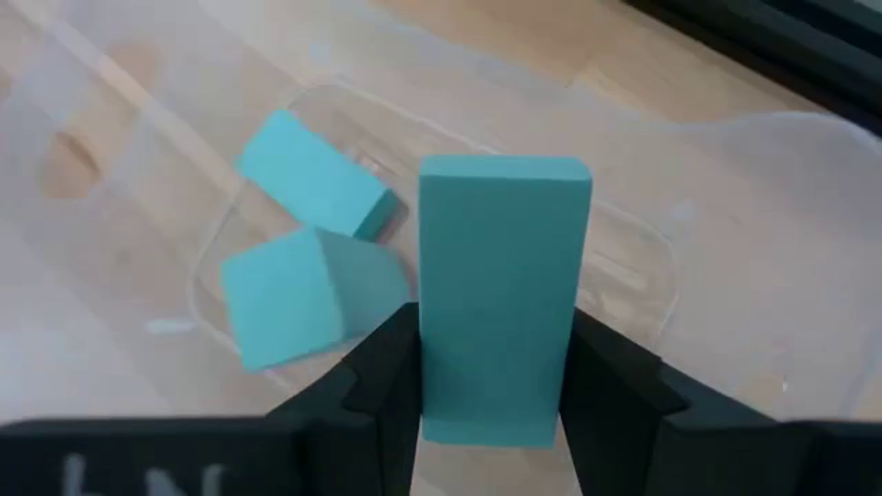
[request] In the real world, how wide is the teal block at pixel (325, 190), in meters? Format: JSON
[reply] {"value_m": 0.029}
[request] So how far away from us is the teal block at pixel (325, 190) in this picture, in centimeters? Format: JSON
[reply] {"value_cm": 16.6}
